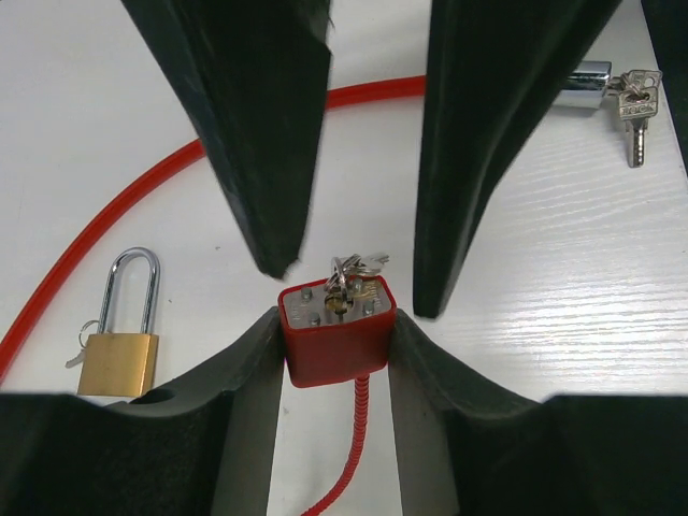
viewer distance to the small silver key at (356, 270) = 5 inches
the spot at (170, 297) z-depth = 12 inches
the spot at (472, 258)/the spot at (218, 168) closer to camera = the spot at (218, 168)
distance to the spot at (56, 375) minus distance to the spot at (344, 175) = 2 inches
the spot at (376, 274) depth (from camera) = 5 inches
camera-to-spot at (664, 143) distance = 9 inches
